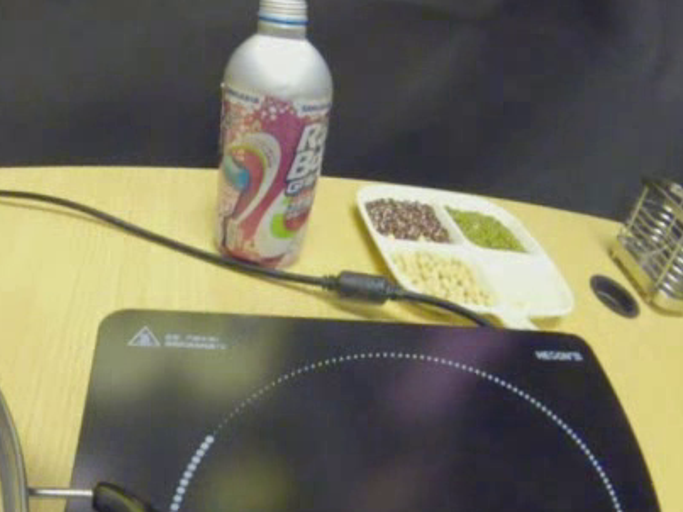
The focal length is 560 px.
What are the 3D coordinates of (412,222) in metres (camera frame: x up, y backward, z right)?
(0.031, -0.451, 0.061)

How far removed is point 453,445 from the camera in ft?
0.727

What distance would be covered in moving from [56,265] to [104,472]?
0.210m

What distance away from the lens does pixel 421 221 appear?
1.495ft

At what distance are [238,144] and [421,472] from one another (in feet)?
0.755

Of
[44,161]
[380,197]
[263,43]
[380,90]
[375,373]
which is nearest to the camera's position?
[375,373]

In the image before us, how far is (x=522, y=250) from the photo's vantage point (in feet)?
1.493

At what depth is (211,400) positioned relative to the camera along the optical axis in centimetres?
20.8

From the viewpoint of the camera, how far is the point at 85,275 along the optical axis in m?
0.326

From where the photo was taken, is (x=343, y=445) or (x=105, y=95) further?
(x=105, y=95)

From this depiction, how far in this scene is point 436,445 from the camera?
21.9cm

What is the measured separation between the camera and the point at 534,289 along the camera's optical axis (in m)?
0.409

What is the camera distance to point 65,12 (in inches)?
17.89

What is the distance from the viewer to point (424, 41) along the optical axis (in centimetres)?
57.6

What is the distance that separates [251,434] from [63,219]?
0.273m

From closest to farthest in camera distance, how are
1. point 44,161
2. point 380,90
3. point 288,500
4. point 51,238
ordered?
point 288,500 < point 51,238 < point 44,161 < point 380,90

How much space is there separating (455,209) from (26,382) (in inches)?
15.23

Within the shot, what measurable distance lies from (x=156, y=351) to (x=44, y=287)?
137 mm

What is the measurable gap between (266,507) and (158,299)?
0.186 meters

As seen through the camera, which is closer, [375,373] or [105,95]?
[375,373]

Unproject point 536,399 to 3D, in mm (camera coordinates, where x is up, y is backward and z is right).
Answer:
(-71, -258, 106)

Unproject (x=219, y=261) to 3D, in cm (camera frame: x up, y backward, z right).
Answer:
(-0.5, -36.3, -8.2)

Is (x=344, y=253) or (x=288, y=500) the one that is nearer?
(x=288, y=500)
